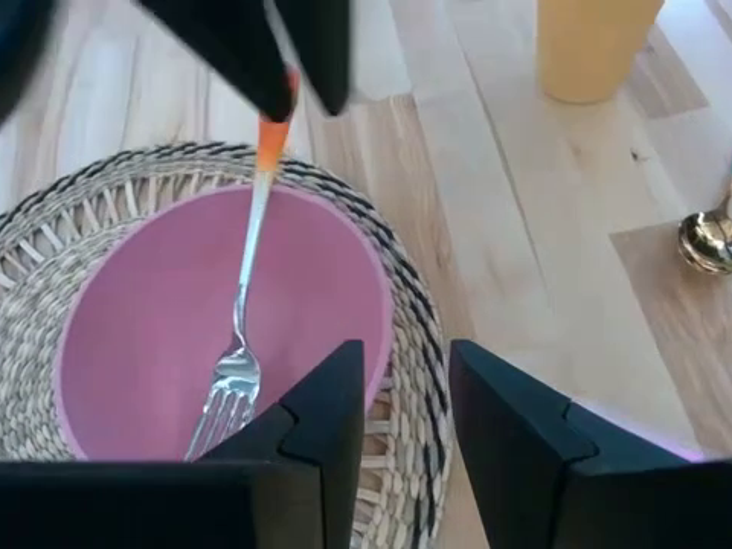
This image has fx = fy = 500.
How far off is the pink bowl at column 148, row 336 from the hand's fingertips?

19.6 centimetres

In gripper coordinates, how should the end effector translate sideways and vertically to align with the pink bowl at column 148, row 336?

left: 12.5 centimetres, then down: 6.2 centimetres

